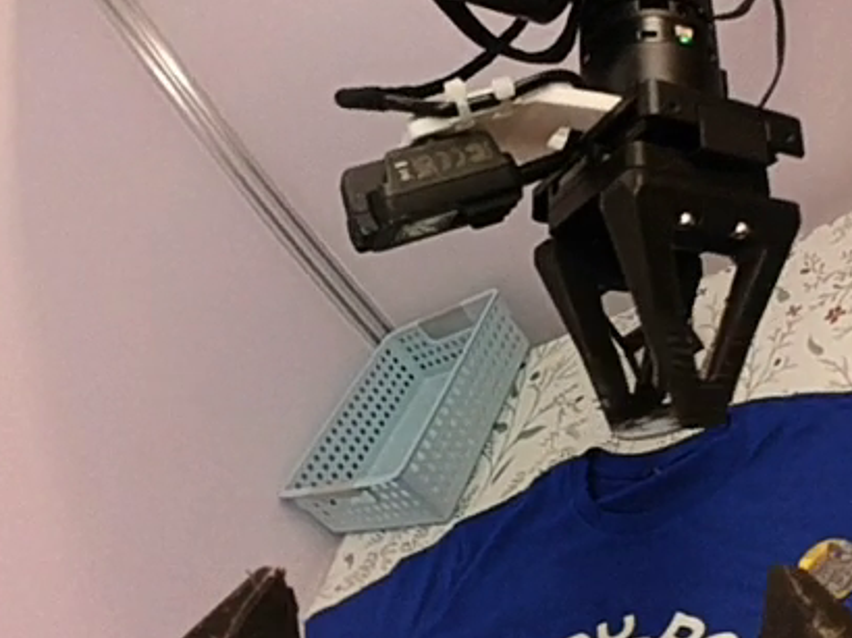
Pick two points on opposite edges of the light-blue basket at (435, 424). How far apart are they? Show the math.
Physical size: about 31.4 cm
Edge pixels: (348, 531), (501, 301)
Apparent size = sqrt((501 - 348)^2 + (531 - 301)^2) = 276 px
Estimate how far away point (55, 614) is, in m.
0.468
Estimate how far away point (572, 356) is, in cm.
77.0
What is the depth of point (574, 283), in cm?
26.2
